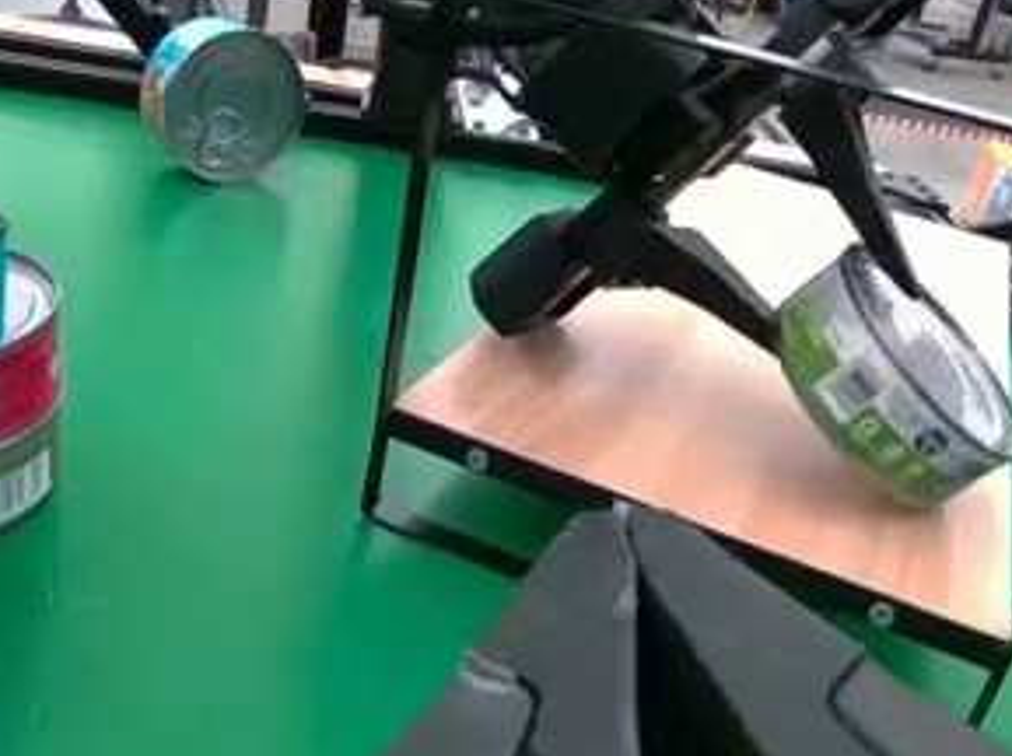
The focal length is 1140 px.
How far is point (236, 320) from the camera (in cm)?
50.0
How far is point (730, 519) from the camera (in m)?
0.34
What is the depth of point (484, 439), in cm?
35.0
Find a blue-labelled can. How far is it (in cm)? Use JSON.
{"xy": [225, 85], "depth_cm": 61.7}
